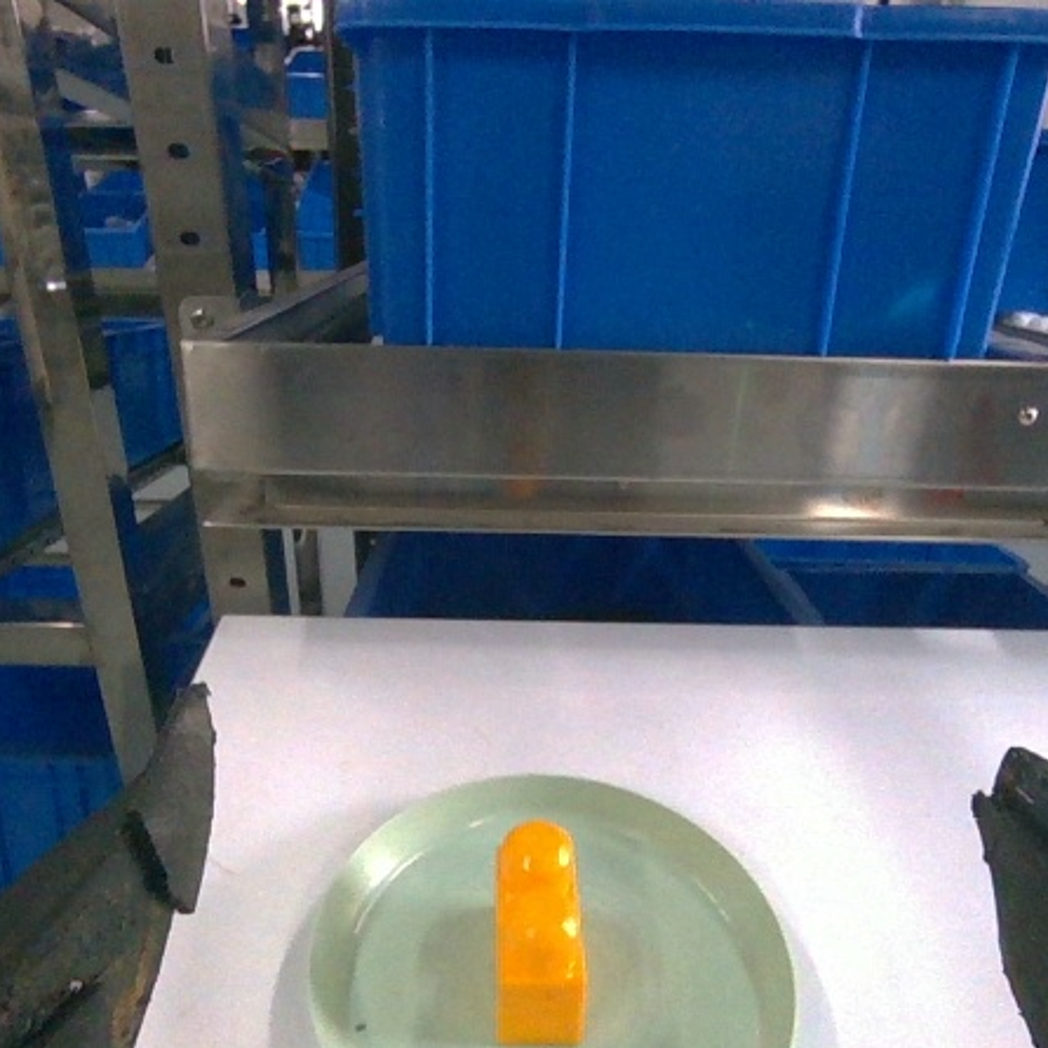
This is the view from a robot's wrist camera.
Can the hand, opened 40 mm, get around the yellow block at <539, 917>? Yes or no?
yes
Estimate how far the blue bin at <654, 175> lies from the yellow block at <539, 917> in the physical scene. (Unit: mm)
341 mm
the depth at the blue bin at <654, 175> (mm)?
The camera is 452 mm from the blue bin at <654, 175>.
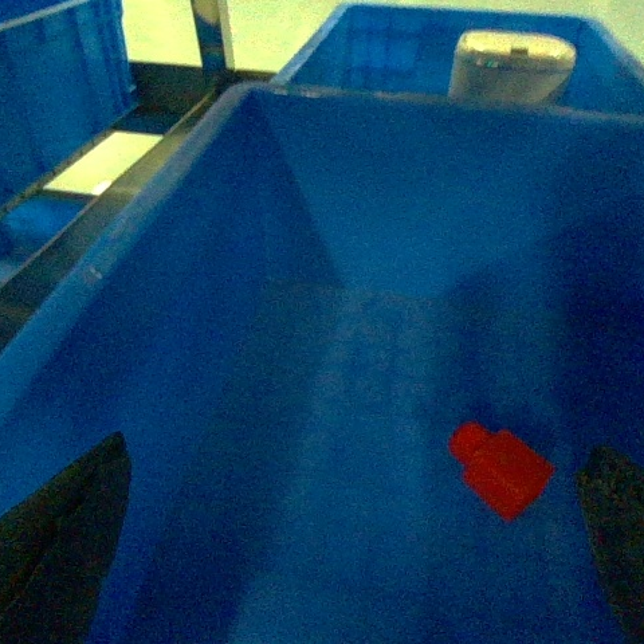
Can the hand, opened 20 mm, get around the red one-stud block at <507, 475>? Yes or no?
no
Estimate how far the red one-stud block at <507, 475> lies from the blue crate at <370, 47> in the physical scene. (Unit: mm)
637 mm
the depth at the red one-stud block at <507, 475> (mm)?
The camera is 309 mm from the red one-stud block at <507, 475>.
